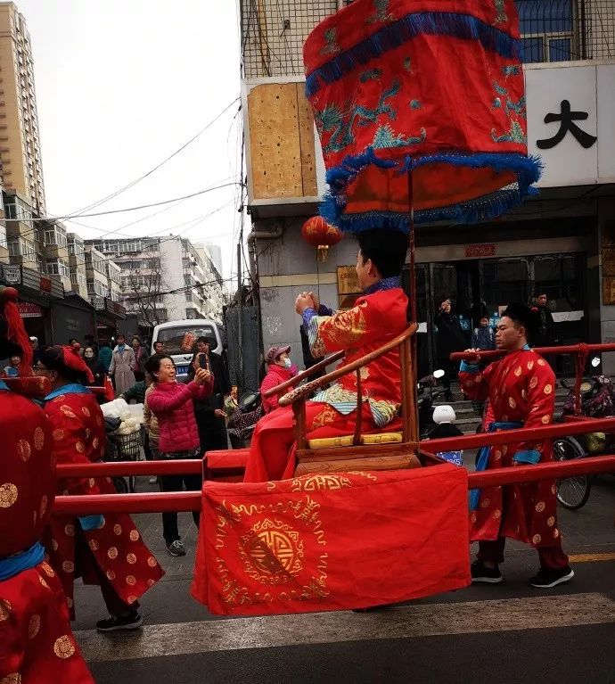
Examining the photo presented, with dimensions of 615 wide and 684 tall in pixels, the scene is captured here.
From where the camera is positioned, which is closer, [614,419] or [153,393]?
[614,419]

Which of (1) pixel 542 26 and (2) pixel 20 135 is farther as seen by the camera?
(2) pixel 20 135

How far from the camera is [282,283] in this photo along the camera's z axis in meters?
10.6

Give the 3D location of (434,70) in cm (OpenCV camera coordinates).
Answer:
(52, -111, 233)

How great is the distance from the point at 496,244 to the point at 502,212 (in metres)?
8.06

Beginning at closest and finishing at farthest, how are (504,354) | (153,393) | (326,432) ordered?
(326,432)
(504,354)
(153,393)

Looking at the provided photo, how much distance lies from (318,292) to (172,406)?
6.27m

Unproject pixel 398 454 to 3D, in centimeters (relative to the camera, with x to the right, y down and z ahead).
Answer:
(40, 50, 253)

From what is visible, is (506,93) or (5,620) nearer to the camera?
(5,620)

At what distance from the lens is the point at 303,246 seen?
34.8 ft

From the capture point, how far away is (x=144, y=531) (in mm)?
5594

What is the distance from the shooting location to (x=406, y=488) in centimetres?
228

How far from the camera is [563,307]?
11.3 metres

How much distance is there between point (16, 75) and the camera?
64688 mm

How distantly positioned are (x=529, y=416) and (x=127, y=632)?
9.11 feet

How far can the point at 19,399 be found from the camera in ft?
5.59

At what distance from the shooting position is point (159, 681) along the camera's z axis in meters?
2.89

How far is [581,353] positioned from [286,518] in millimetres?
3057

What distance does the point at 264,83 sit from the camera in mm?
9703

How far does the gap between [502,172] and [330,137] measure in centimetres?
105

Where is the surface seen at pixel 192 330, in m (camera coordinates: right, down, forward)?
(-3.00, -0.30, 14.99)

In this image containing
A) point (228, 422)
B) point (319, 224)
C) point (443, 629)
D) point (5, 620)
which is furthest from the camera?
point (319, 224)

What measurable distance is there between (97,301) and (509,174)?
4729cm
